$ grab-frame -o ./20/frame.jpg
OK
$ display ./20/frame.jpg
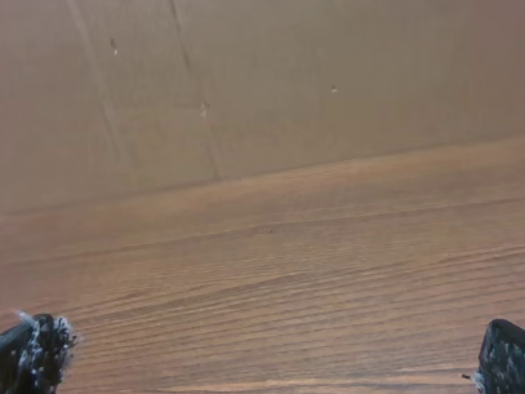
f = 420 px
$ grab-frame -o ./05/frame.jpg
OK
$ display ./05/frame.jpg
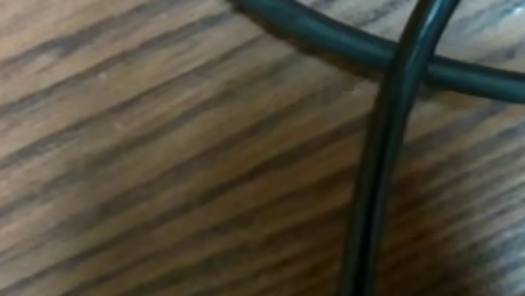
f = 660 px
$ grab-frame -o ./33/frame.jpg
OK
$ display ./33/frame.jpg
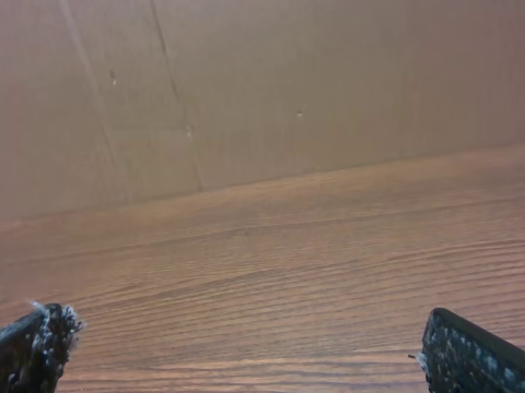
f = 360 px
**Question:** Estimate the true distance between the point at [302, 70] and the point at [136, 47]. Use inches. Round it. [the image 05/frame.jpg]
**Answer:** 1

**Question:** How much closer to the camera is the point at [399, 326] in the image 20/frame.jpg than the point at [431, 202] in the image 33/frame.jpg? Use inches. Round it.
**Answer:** 6

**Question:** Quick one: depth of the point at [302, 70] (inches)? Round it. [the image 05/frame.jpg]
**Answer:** 4

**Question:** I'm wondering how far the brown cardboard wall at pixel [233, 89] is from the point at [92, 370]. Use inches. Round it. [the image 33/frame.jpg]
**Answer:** 17

